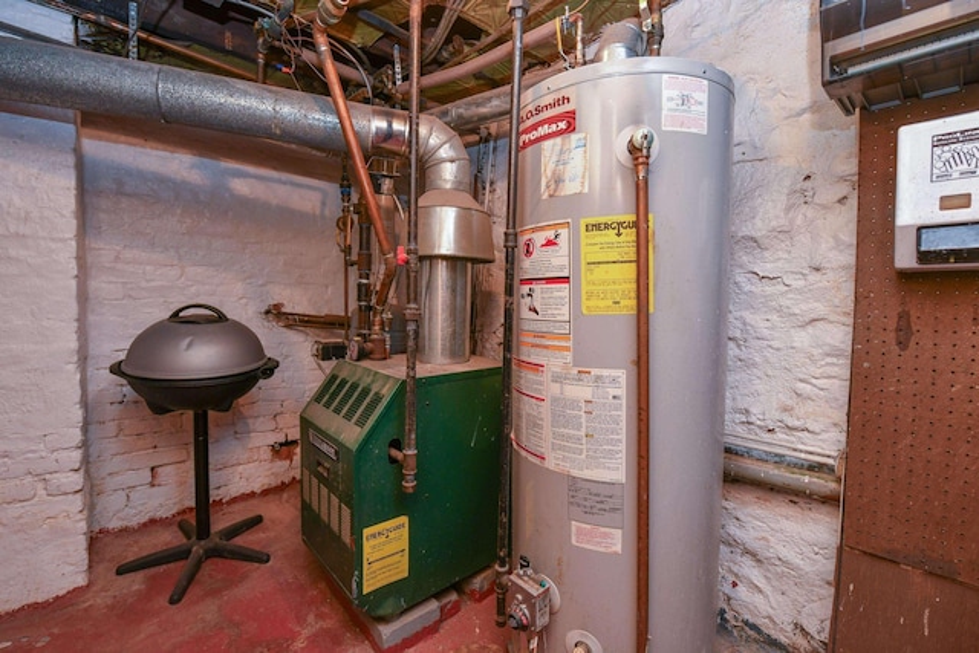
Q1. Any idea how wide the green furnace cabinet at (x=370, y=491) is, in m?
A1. 0.563

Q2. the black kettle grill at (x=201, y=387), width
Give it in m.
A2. 0.494

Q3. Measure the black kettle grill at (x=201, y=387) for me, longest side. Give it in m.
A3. 0.906

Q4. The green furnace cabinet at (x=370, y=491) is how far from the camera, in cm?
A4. 135.7

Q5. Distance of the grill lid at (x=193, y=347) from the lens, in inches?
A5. 59.8

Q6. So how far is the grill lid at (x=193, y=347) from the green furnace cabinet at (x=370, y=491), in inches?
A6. 27.7

